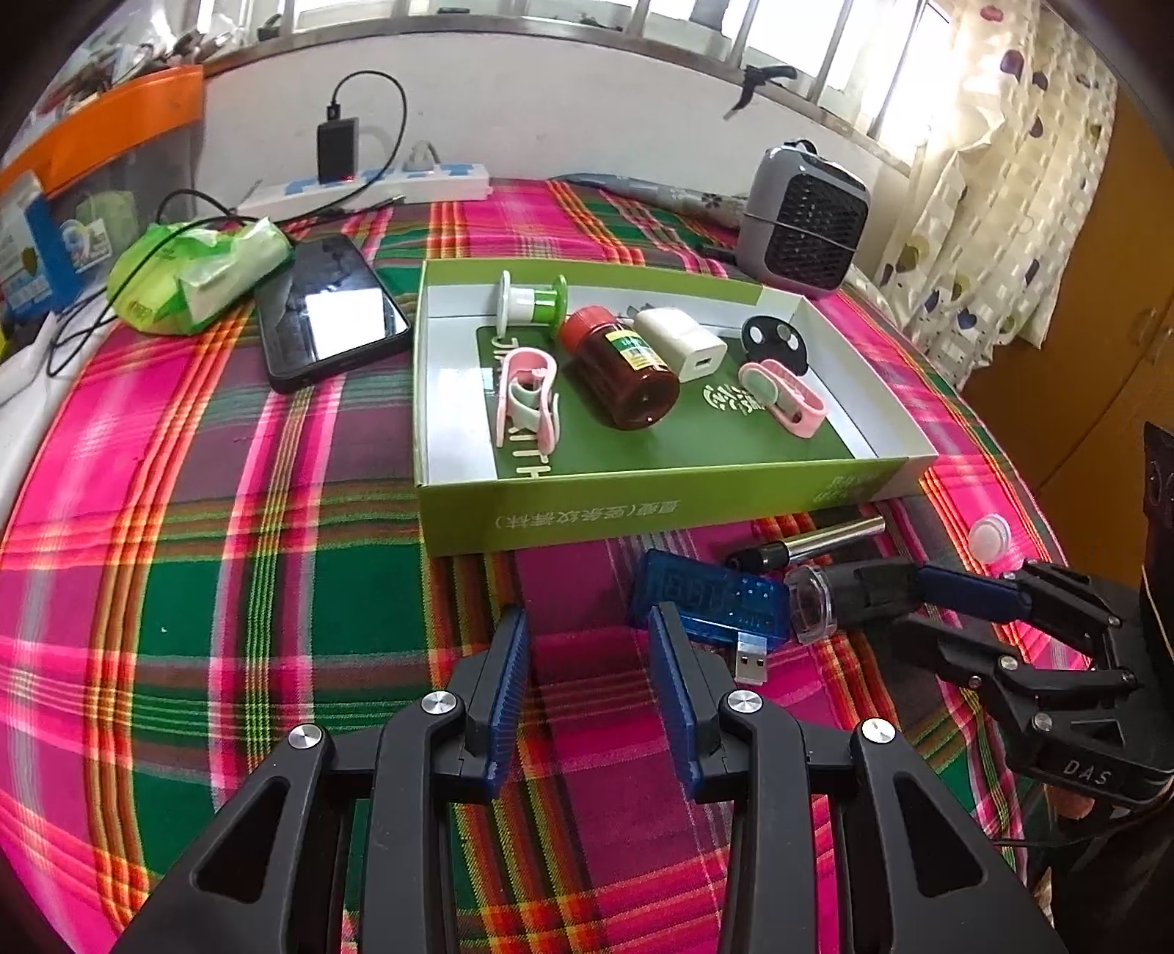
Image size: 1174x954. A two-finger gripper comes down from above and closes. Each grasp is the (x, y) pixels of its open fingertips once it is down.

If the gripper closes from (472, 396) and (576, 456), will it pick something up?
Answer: Yes

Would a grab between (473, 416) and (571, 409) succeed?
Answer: Yes

